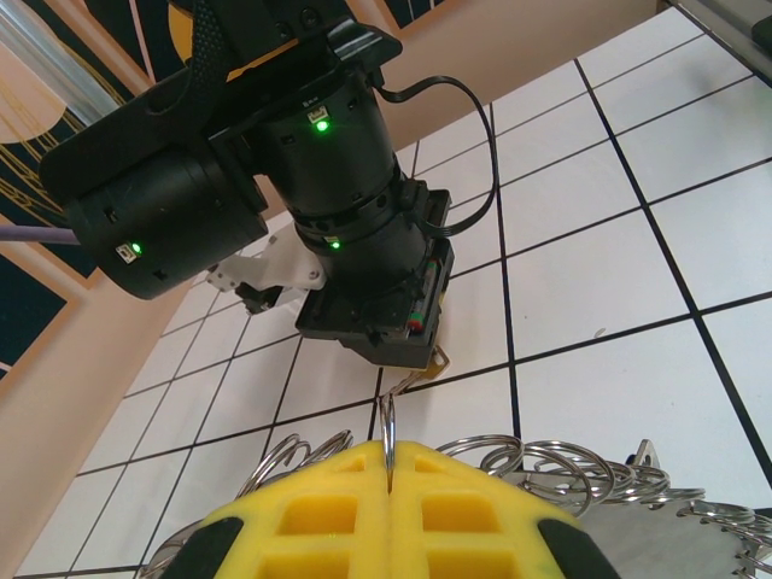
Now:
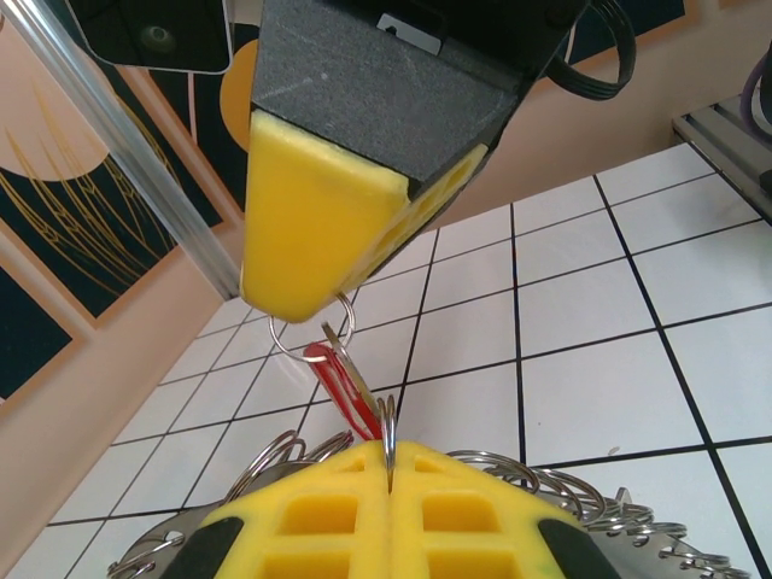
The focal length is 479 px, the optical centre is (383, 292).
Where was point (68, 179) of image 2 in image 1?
[28, 139]
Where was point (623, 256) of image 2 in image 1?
[606, 138]
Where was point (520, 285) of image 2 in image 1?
[502, 184]
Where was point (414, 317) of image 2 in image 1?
hidden
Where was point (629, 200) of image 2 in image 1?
[612, 79]
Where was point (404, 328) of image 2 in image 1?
hidden
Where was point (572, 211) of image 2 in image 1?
[553, 100]
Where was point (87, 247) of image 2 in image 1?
[63, 209]
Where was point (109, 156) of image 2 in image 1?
[67, 109]
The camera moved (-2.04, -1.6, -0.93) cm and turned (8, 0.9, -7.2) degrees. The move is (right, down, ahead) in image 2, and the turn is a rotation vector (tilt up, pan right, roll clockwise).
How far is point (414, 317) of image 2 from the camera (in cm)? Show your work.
In image 1: hidden, so can't triangulate
Depth ≈ 49.0 cm
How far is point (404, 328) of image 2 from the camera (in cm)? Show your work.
In image 1: hidden, so can't triangulate
Depth ≈ 48.4 cm
